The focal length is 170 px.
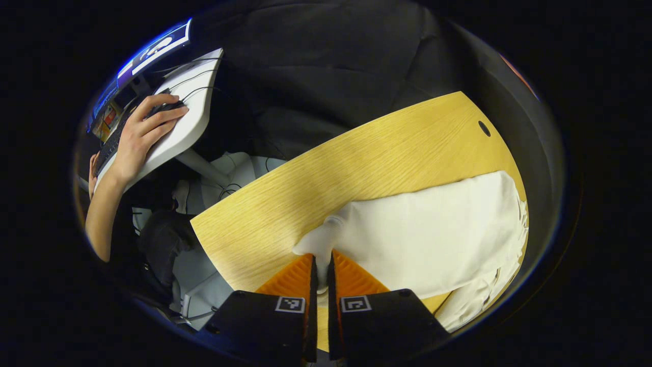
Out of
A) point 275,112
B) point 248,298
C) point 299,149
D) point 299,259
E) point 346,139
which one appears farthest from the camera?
point 299,149

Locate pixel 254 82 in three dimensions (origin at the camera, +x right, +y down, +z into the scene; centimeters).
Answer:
(-28.7, -48.7, 48.4)

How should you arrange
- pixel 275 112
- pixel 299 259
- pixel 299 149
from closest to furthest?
1. pixel 299 259
2. pixel 275 112
3. pixel 299 149

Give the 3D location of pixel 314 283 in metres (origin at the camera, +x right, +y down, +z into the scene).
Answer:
(-0.007, 0.072, 0.091)

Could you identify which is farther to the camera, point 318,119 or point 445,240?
point 318,119

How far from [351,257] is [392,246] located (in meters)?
0.05

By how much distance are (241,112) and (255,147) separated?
293 millimetres

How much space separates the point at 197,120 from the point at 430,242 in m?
0.34

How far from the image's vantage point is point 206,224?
13.3 cm

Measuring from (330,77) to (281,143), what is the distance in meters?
0.55

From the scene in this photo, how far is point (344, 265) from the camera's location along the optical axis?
0.11 meters

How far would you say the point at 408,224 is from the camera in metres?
0.16

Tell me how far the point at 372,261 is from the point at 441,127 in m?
0.27

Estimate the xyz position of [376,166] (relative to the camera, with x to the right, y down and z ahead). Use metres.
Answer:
(0.058, -0.027, 0.176)

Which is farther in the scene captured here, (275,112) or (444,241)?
(275,112)

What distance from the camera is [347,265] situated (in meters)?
0.12

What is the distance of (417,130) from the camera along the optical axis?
20.3cm

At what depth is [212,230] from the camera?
13.3cm

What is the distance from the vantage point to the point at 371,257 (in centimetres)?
15.3

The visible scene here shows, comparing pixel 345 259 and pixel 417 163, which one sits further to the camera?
pixel 417 163

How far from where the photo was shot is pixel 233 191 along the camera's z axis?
87.2cm

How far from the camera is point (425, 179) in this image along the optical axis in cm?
18.2

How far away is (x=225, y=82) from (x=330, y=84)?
445 millimetres
